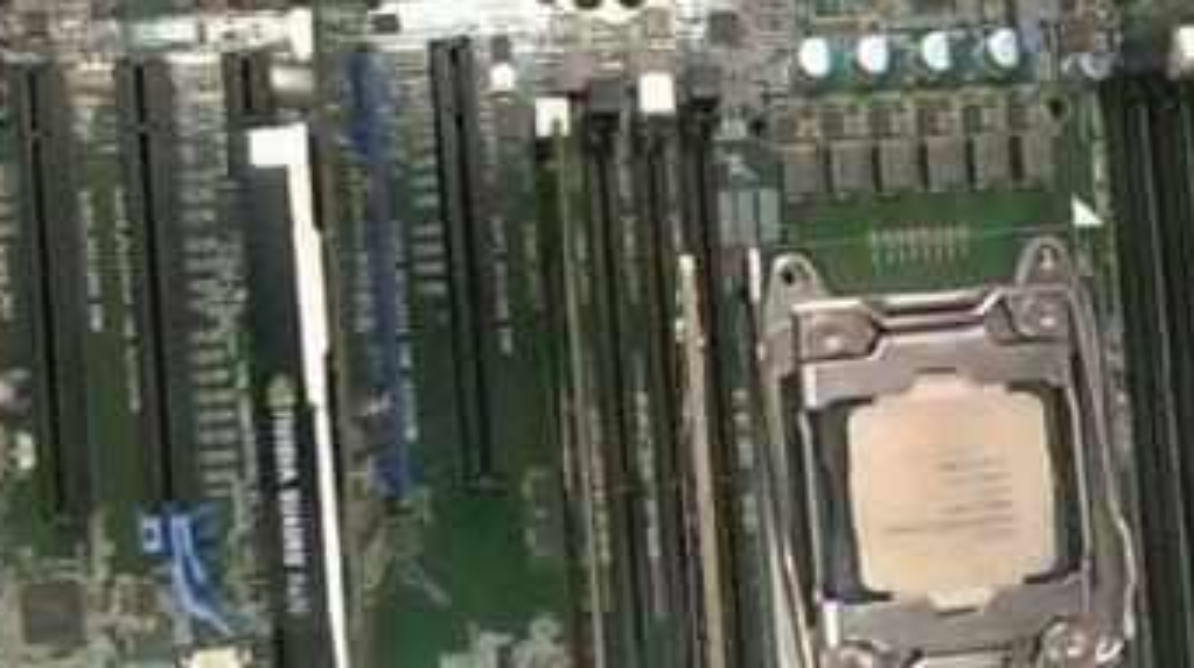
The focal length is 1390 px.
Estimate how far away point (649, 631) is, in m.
0.28
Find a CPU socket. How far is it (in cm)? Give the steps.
Pixel: (947, 540)
Edges: (765, 504), (1113, 466)
Size in the image = sqrt((1113 - 765)^2 + (504 - 466)^2) = 350 px
Real size: about 7.6 cm
Depth = focal length * real size / size in the image = 1390 * 7.6 / 350 = 30.2 cm
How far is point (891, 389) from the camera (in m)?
0.29
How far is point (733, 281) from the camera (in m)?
0.29
